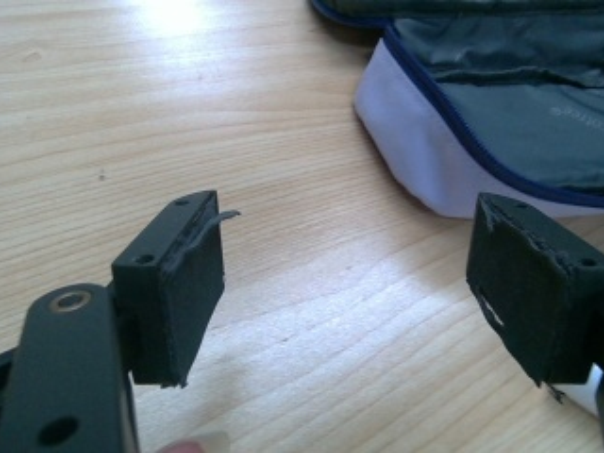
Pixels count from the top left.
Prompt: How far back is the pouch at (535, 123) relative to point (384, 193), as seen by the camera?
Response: 3.4 centimetres

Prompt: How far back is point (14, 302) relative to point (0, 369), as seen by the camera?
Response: 8.1 centimetres

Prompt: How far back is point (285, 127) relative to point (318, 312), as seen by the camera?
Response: 5.4 centimetres

